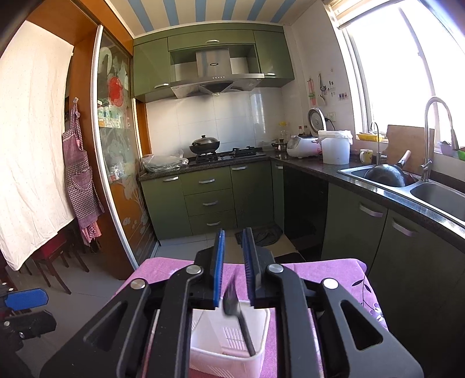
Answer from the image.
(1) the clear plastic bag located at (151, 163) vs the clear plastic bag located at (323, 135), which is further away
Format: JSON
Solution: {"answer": "clear plastic bag located at (151, 163)"}
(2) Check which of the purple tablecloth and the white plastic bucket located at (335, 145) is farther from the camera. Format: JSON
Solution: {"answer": "white plastic bucket"}
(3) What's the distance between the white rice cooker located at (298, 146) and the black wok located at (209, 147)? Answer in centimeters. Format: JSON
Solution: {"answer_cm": 87.1}
